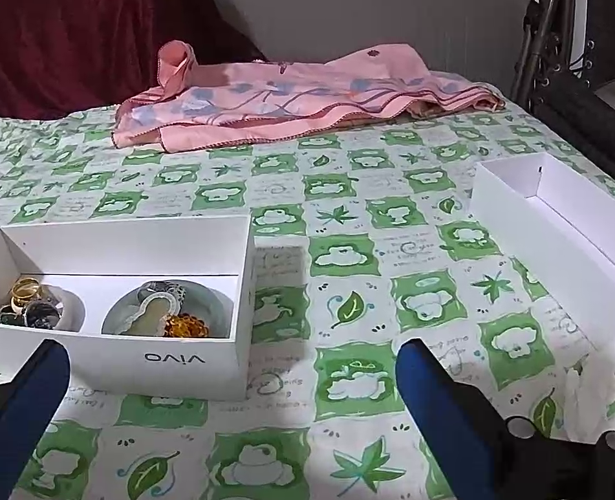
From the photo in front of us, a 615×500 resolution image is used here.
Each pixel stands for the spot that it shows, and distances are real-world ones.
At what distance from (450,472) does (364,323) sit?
0.140m

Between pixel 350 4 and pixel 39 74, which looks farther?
pixel 350 4

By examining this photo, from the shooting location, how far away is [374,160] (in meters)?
0.379

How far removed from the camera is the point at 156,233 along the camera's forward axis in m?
0.226

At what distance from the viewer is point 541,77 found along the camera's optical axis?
0.595 m

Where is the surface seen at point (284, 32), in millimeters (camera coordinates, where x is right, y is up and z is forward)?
(-30, 434, 712)

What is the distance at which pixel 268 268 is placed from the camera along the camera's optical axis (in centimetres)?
25.3

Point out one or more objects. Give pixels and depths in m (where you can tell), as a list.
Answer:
- empty white box lid (578, 237)
- white vivo box (133, 358): 0.156 m
- pink cloth (300, 101): 0.461 m

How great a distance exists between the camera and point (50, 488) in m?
0.126

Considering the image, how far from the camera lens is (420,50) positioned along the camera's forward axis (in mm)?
736

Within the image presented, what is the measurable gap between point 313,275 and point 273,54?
0.642 metres

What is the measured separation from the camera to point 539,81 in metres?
0.603

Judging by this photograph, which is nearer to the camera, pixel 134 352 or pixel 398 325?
pixel 134 352

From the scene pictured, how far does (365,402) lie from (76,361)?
0.137 metres

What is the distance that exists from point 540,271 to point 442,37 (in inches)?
26.58

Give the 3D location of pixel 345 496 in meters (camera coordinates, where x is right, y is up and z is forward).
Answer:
(0.020, -0.099, 0.139)

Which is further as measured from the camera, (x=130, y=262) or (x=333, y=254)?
(x=333, y=254)

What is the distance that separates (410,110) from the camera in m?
0.470
